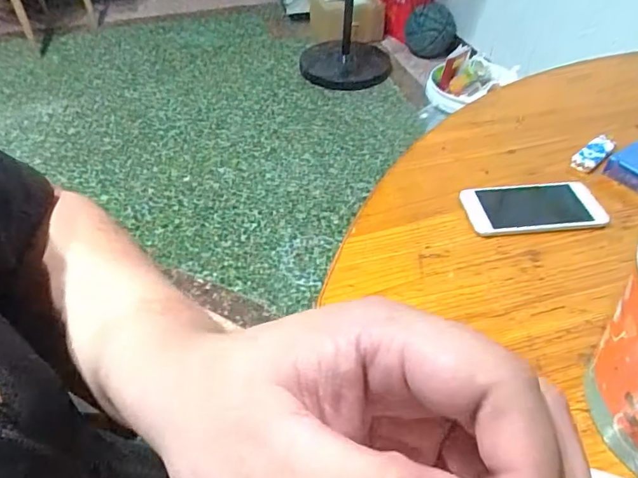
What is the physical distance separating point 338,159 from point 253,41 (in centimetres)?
103.7

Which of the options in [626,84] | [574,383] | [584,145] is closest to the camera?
[574,383]

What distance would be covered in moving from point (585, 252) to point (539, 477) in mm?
395

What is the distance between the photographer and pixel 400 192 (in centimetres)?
53.3

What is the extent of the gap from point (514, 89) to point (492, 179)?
0.193 meters

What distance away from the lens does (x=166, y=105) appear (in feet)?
6.870

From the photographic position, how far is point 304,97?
212.7 cm

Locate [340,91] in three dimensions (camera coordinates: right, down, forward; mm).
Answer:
(92, -630, 2140)

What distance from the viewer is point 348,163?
1.805 metres

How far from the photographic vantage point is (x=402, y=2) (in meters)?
2.162

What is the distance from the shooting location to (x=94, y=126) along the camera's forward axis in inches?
77.08

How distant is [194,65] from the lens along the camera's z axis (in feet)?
7.582

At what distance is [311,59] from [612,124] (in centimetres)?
175.1

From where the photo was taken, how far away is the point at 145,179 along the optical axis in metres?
1.781

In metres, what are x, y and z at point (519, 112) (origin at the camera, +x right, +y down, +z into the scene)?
(0.249, -0.157, 0.625)

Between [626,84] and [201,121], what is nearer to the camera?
[626,84]

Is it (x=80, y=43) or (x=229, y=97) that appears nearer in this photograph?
(x=229, y=97)

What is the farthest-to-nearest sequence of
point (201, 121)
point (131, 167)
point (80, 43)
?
point (80, 43) → point (201, 121) → point (131, 167)

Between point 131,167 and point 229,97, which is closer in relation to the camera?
point 131,167

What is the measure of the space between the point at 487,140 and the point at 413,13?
175.2 centimetres

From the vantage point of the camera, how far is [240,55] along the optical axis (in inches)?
95.97

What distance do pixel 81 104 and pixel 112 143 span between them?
34.9 cm

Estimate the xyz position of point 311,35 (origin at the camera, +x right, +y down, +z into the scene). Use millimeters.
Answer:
(-40, -1064, 2621)
